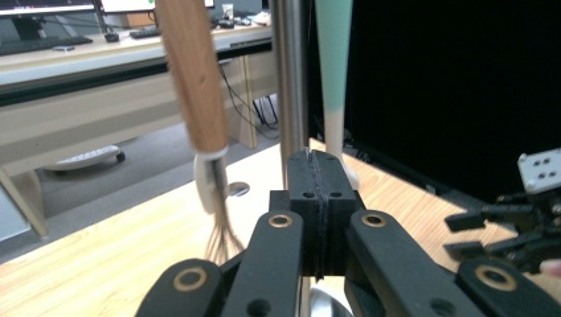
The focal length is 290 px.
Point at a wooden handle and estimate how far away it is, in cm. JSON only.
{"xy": [181, 15], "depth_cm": 9.2}
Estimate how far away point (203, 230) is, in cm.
45.9
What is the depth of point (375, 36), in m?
1.176
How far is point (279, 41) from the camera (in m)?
0.143
